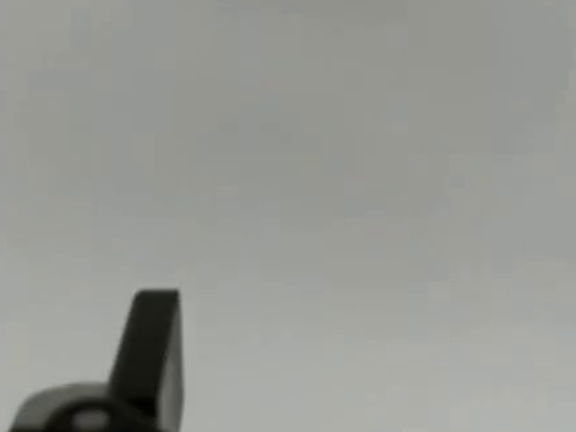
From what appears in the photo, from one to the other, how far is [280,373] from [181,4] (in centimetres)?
18.9

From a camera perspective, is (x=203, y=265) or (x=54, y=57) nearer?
(x=54, y=57)

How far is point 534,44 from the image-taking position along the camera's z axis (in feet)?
1.30

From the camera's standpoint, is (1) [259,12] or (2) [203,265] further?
(2) [203,265]

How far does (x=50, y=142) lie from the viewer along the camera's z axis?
436 millimetres

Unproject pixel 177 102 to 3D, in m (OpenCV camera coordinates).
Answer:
(-0.049, -0.050, 0.422)

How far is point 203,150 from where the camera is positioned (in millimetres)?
431

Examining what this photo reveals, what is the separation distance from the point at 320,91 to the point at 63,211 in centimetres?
13.5

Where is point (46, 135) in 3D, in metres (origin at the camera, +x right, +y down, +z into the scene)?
(-0.109, -0.037, 0.434)

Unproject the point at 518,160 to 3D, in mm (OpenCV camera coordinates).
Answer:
(99, -24, 419)

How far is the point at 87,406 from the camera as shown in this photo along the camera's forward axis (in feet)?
0.38

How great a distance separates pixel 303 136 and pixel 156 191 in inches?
2.91

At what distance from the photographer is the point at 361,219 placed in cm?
43.9

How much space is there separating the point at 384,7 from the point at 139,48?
105mm

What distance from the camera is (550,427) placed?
0.48 metres

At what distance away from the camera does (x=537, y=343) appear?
459 millimetres

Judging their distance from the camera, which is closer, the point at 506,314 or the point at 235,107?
the point at 235,107

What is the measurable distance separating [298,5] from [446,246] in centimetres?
12.9

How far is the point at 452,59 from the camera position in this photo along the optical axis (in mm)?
402

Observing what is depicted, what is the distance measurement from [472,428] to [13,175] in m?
0.25

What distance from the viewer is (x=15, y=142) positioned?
438 millimetres
